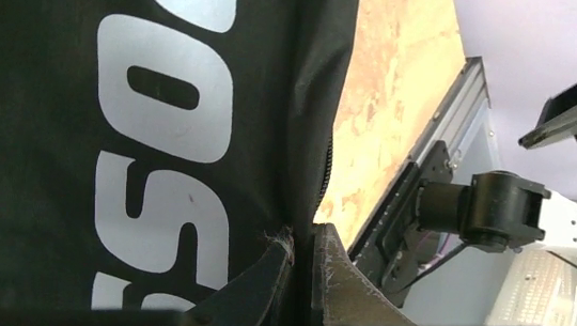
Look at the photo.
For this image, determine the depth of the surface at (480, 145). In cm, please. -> 74.5 cm.
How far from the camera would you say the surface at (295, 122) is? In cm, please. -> 14.2 cm.
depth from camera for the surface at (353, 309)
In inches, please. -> 3.2 in.
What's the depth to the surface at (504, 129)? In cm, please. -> 78.3 cm.
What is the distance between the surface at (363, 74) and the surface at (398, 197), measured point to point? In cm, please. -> 15.9 cm.
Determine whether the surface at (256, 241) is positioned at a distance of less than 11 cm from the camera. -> No.
